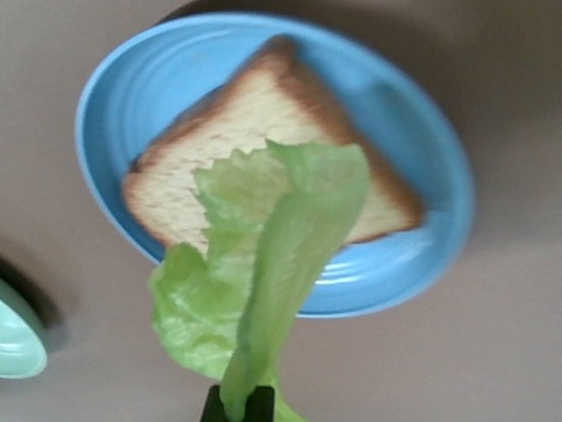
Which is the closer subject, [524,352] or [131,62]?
[131,62]

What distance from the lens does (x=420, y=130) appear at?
0.243 m

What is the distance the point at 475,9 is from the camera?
0.223 metres

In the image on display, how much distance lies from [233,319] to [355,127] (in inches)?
4.78

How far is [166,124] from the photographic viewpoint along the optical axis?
28.6 centimetres

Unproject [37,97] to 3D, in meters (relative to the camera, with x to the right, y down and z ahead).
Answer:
(-0.134, -0.063, 0.314)

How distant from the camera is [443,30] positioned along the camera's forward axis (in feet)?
0.761

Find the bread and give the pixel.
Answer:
(247, 138)

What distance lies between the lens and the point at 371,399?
459 mm

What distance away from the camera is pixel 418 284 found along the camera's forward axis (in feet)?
0.976

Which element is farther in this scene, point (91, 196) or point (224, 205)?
point (91, 196)

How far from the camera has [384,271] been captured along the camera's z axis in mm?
313

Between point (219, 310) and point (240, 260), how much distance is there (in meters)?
0.019

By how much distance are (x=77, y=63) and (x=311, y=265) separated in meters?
0.193

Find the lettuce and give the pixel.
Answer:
[262, 256]

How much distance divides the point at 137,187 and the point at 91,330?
0.239 metres

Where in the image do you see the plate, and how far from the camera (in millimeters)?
(146, 103), 278 millimeters

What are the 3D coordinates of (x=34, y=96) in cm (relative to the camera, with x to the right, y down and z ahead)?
(-13.6, -6.3, 31.3)

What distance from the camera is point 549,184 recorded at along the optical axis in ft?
0.893

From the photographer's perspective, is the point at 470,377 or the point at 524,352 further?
the point at 470,377
